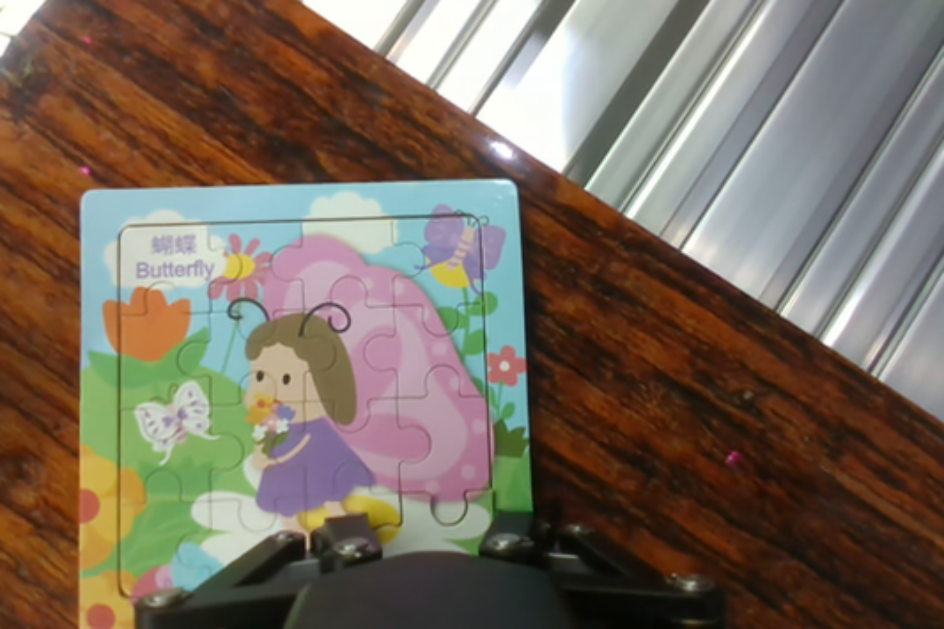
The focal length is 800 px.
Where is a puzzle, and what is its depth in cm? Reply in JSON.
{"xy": [303, 316], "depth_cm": 27.0}
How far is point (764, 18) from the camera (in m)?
0.291
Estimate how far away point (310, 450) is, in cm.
26.5
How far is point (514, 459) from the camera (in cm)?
26.7
